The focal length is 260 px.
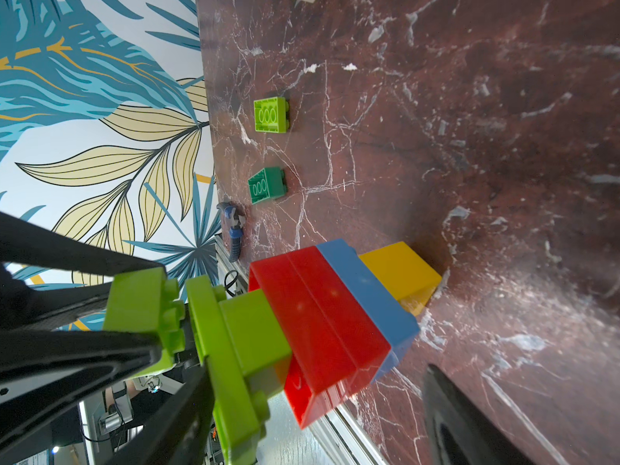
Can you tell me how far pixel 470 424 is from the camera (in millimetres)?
67

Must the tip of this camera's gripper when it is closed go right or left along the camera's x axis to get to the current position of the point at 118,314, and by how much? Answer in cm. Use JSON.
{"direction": "left", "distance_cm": 7.9}

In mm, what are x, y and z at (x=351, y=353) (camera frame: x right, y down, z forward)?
(16, 44, 102)

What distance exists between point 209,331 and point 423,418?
170 mm

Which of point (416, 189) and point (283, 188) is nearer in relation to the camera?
point (416, 189)

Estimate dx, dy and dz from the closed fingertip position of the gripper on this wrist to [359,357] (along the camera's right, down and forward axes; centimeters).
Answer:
(1.6, -0.4, 0.5)

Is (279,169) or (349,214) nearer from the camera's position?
(349,214)

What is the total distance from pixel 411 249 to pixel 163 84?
2.127ft

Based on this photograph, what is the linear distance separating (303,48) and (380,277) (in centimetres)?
20.1

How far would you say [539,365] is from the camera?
11.8cm

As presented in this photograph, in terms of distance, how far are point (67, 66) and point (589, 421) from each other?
783mm

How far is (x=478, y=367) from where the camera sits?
5.63 inches

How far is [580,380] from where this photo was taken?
0.11m

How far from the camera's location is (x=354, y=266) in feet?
0.46

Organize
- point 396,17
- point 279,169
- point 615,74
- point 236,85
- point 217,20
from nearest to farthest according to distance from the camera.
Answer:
point 615,74
point 396,17
point 279,169
point 236,85
point 217,20

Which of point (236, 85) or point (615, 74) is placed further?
point (236, 85)

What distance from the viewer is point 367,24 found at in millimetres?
166

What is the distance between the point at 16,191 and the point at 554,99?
0.77 meters

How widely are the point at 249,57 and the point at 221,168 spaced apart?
254 mm

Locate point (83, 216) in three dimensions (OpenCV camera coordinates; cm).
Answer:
(-48.6, -3.3, 57.5)

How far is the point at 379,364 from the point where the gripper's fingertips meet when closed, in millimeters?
29

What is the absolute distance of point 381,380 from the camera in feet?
0.71

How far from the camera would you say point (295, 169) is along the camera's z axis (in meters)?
0.28

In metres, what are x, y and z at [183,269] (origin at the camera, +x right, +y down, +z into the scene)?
(-0.341, 0.093, 0.719)

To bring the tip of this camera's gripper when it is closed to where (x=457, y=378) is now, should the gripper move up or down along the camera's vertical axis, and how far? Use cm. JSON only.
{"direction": "down", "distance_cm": 3.3}

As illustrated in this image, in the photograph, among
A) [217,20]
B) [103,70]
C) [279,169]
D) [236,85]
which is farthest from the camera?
[103,70]

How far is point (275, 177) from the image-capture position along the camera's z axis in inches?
11.64
